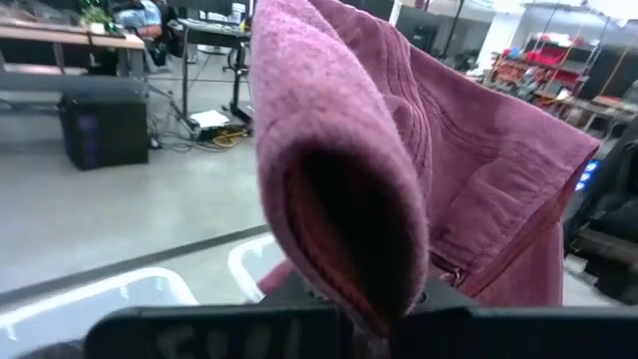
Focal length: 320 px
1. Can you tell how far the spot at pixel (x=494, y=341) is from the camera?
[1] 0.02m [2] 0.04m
2
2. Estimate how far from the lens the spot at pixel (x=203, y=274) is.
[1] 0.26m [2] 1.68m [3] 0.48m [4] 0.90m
2
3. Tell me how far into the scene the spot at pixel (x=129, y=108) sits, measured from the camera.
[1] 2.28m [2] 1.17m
1
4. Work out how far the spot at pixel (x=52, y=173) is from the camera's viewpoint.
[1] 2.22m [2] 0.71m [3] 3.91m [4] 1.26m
1
